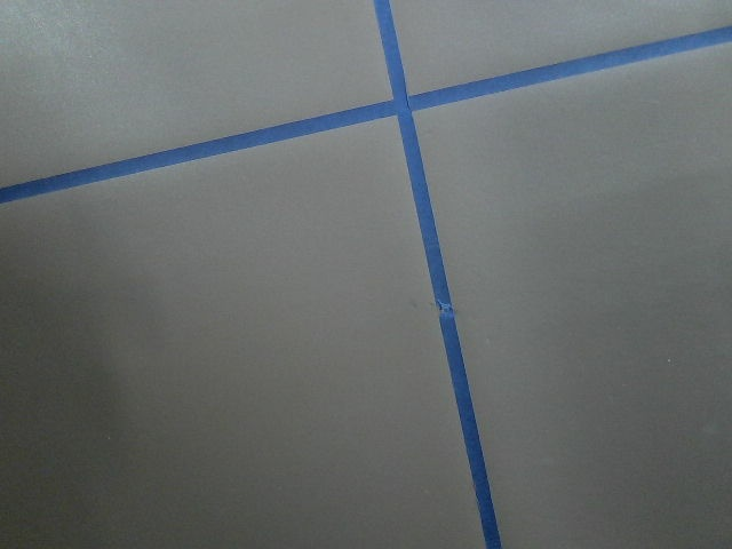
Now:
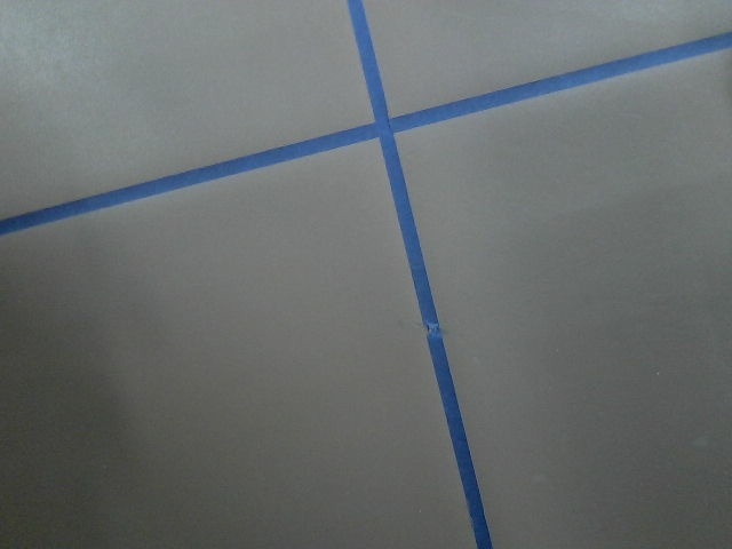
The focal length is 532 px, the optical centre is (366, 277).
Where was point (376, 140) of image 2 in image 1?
[394, 117]
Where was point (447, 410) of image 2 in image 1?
[457, 391]
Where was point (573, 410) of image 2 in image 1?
[583, 394]
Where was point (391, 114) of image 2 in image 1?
[410, 93]
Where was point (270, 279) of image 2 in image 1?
[283, 255]
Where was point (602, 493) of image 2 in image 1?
[608, 478]
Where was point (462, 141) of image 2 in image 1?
[481, 121]
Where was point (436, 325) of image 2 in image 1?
[449, 305]
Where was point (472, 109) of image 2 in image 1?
[492, 89]
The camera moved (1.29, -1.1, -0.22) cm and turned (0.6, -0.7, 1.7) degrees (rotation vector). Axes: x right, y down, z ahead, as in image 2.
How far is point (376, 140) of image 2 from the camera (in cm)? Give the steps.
Same point in image 1: (394, 117)
Lens distortion: small
With the camera's turn undone = (394, 117) rotated by (-0.6, 0.7, -1.7) degrees = (396, 122)
Shift in x = 396 - 376 = 20 px
Pixels from centre = 396 - 366 = 30 px
Depth = (focal length * move right - pixels from centre * move ahead) / shift = (532 * 1.29 - 30 * (-0.22)) / 20 = (686.28 - (-6.6)) / 20 = 692.88 / 20 = 34.6 cm
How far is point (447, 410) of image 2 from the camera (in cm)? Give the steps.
Same point in image 1: (457, 391)
Lens distortion: small
With the camera's turn undone = (457, 391) rotated by (-0.6, 0.7, -1.7) degrees = (467, 394)
Shift in x = 467 - 447 = 20 px
Pixels from centre = 467 - 366 = 101 px
Depth = (focal length * move right - pixels from centre * move ahead) / shift = (532 * 1.29 - 101 * (-0.22)) / 20 = (686.28 - (-22.22)) / 20 = 708.5 / 20 = 35.4 cm
